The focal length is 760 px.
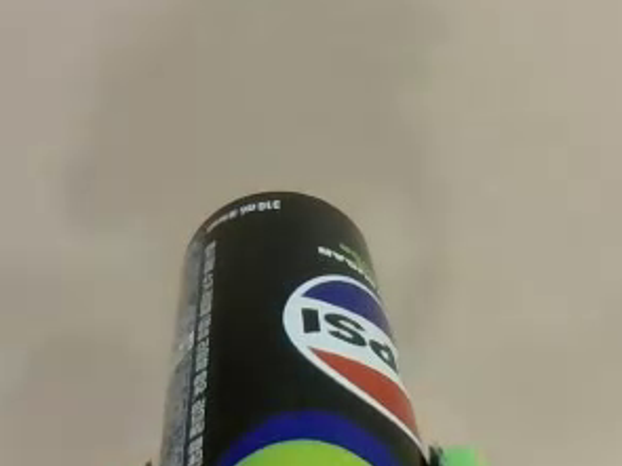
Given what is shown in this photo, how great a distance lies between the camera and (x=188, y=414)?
13.9 cm

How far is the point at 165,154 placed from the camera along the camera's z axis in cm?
31.1

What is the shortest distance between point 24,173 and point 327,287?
19.1cm

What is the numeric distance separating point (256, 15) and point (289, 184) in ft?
0.236

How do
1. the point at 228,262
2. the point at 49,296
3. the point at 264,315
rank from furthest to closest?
1. the point at 49,296
2. the point at 228,262
3. the point at 264,315

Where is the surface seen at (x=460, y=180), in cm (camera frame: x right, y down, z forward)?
(6.6, -2.4, 33.1)

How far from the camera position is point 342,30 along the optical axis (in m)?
0.310

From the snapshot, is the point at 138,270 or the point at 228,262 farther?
the point at 138,270

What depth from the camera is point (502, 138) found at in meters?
0.329

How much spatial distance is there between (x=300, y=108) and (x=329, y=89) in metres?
0.015

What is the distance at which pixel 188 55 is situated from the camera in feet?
0.996

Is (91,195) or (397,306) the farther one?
(397,306)

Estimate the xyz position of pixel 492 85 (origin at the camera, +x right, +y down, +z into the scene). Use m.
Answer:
(0.079, -0.065, 0.323)

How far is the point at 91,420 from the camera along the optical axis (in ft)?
1.095

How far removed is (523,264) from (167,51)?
0.607 ft

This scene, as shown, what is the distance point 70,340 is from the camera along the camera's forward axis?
324mm

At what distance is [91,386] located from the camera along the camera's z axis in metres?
0.330
